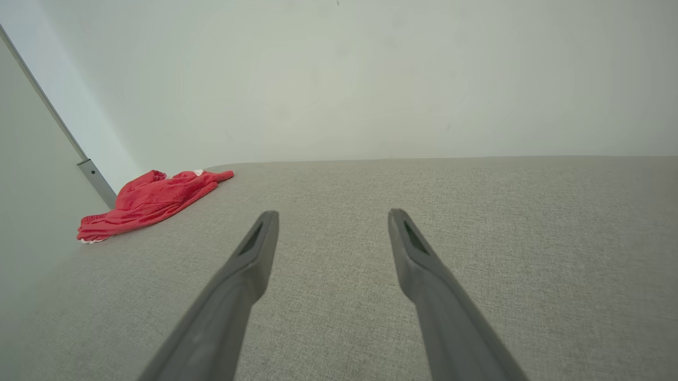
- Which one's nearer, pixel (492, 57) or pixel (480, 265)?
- pixel (480, 265)
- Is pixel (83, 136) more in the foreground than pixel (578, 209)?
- no
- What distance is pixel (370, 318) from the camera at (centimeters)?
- about 20 cm
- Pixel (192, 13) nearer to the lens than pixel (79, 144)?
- yes
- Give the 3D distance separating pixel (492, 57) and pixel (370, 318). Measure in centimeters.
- about 46 cm
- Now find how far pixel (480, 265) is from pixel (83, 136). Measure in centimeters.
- about 128 cm
